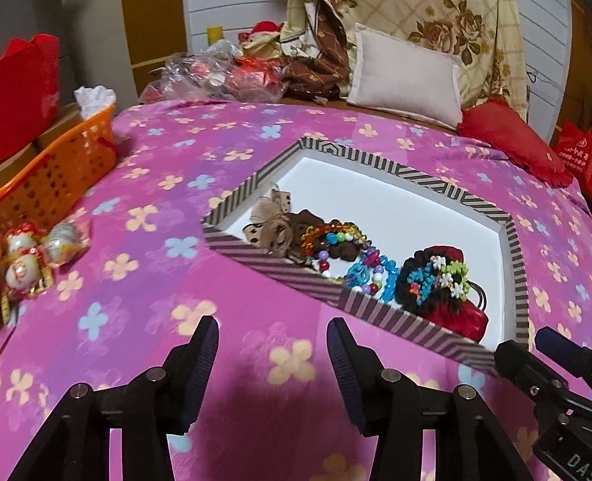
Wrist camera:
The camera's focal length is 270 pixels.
The distance between the lens and pixel (448, 145) is 501 millimeters.
Between pixel (493, 315) and pixel (119, 166), the one more in the foreground is pixel (493, 315).
The camera depth at pixel (55, 372) is 152 millimeters.
Of pixel (75, 300) and pixel (119, 162), the one with the larger depth is pixel (119, 162).
